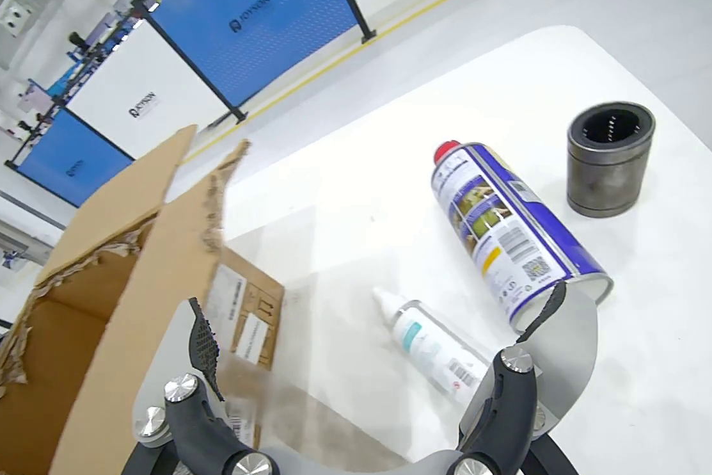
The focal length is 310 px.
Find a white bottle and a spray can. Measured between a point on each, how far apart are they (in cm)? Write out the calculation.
White bottle: at (429, 340), depth ≈ 22.0 cm
Spray can: at (517, 228), depth ≈ 20.2 cm
Gap in the image plane ≈ 9.6 cm
Depth gap = 22.0 - 20.2 = 1.8 cm
Straight-line distance = √(gap in the image plane² + depth gap²) = √(9.6² + 1.8²) = 9.8 cm
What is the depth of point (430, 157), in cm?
37.2
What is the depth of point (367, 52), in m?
2.371
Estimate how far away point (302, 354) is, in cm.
32.0
